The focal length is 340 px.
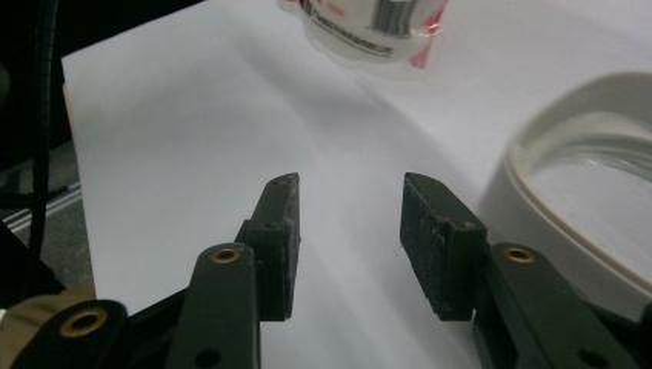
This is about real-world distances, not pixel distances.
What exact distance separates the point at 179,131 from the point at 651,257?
1.060ft

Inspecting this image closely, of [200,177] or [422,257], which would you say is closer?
[422,257]

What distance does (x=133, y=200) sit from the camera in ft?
0.810

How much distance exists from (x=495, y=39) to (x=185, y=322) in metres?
0.331

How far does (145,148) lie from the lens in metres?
0.277

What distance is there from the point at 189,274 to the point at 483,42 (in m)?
0.300

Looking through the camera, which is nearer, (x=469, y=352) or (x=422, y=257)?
(x=422, y=257)

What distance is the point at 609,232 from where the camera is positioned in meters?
0.181

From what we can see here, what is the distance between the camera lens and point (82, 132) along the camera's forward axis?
0.302m

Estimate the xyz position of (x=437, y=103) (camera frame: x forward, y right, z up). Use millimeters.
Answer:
(258, 87, 62)

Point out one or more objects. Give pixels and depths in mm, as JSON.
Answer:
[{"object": "container", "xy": [568, 191], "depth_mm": 199}]

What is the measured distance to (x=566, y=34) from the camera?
0.283 metres

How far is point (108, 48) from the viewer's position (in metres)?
0.379

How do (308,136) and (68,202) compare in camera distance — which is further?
(68,202)

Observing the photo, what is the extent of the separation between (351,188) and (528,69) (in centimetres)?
17.7

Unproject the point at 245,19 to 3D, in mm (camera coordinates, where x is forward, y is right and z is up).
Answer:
(374, -90, 185)

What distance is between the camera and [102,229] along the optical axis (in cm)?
23.6

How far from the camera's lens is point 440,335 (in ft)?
0.539
